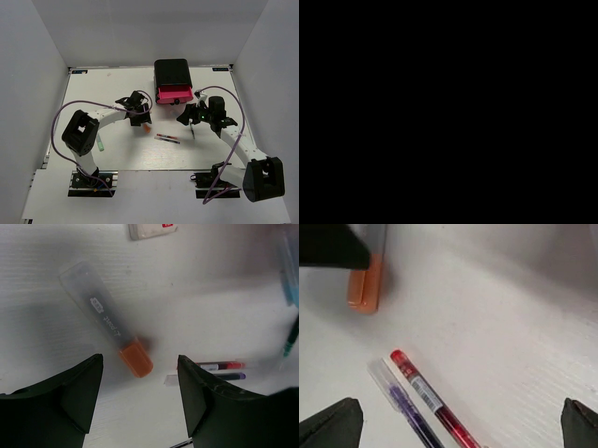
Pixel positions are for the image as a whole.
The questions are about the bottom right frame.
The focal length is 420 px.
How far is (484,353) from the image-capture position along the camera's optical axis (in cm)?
28.5

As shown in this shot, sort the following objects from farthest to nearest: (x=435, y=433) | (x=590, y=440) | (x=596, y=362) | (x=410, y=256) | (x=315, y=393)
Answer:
1. (x=315, y=393)
2. (x=410, y=256)
3. (x=435, y=433)
4. (x=596, y=362)
5. (x=590, y=440)

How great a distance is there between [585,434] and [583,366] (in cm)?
14.1

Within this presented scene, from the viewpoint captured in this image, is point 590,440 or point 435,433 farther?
point 435,433

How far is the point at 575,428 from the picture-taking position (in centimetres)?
12.7

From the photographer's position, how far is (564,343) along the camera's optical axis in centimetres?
25.7

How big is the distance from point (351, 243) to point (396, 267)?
5.9 cm

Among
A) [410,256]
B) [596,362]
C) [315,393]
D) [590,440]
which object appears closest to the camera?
[590,440]

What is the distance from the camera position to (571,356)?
0.254m

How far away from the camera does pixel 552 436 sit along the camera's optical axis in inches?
9.92

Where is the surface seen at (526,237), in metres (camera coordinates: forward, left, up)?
(0.282, -0.052, 0.066)

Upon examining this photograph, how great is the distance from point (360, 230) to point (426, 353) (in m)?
0.125

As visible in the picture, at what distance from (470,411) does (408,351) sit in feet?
0.225

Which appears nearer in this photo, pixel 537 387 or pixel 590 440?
pixel 590 440

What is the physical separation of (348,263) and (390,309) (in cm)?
5.8

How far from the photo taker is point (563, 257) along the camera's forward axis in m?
0.266

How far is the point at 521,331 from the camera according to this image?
273 mm

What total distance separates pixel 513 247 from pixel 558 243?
0.102ft

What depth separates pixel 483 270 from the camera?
29.5 cm

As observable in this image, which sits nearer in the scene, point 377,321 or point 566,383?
point 566,383

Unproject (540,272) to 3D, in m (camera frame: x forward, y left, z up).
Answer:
(0.273, -0.060, 0.041)

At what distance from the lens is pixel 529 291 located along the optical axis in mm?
275

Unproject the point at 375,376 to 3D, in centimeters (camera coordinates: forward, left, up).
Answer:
(32.8, 5.6, -3.2)
